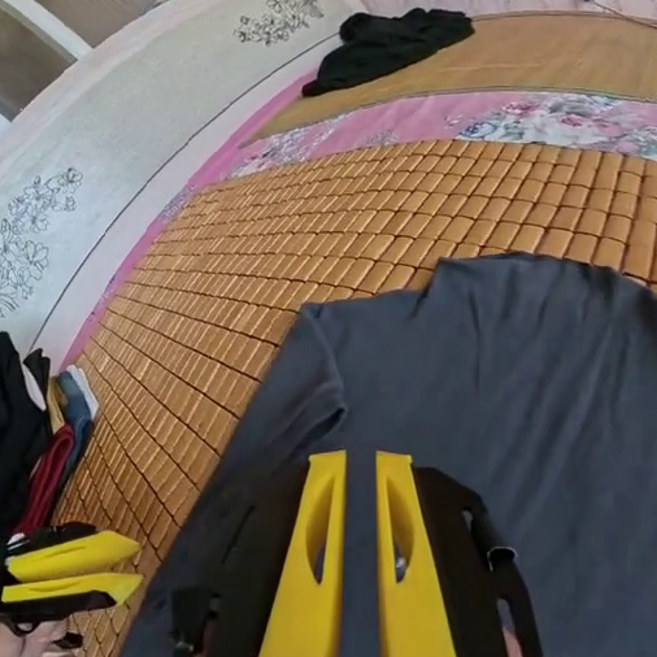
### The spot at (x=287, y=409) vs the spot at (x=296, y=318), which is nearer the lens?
Should be the spot at (x=287, y=409).

